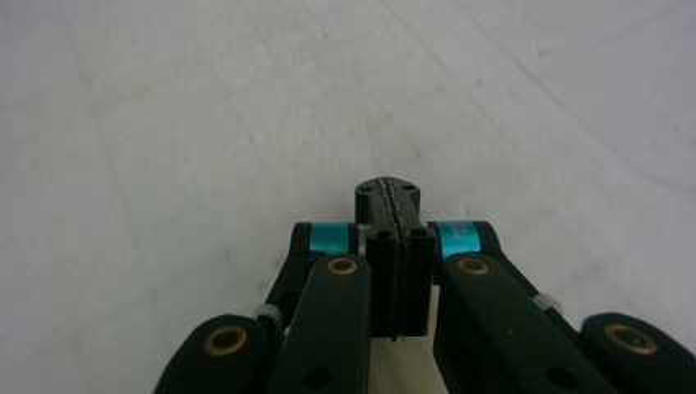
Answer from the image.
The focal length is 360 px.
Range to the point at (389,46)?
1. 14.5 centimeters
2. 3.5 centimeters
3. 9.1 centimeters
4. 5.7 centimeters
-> 1.
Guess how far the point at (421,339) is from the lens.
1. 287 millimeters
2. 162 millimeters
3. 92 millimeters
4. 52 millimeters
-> 3.
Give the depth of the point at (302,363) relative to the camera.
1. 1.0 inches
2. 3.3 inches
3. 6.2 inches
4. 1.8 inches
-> 4.
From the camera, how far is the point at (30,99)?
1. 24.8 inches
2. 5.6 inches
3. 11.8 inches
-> 2.
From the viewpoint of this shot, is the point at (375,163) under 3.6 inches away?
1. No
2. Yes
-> 1.
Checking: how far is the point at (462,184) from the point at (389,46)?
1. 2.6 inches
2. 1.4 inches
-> 1.
